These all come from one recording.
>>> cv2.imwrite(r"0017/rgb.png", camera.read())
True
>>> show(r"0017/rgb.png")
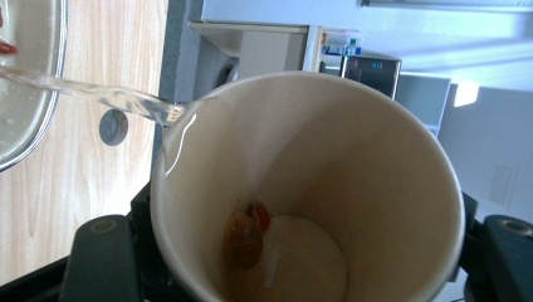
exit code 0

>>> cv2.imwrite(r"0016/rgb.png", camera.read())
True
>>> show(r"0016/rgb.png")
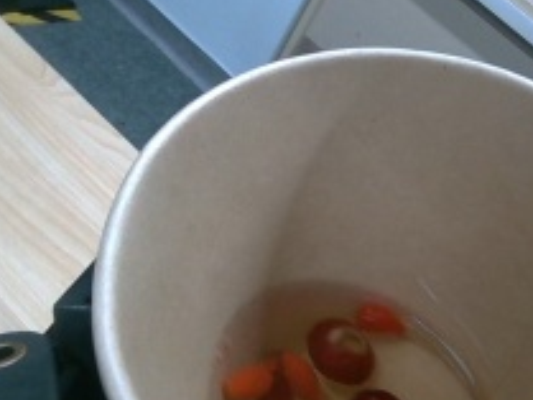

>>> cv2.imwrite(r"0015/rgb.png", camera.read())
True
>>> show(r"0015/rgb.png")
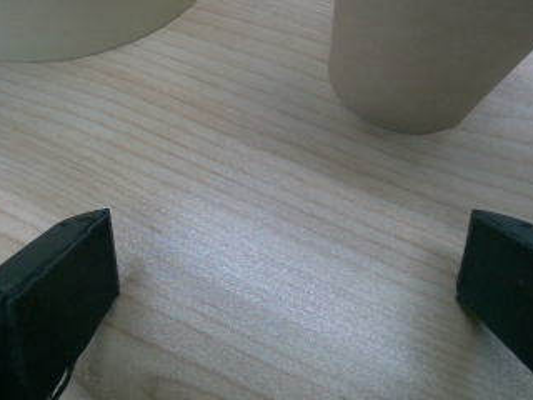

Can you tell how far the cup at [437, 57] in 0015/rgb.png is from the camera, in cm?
9.0
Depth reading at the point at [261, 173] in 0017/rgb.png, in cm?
12.6
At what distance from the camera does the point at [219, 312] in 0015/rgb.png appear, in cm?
9.6
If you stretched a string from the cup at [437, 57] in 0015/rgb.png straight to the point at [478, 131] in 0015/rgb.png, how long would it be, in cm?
4.5
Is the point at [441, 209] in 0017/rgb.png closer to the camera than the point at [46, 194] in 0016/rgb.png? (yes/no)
Yes.
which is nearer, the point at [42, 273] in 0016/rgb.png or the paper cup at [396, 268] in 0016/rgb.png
paper cup at [396, 268] in 0016/rgb.png
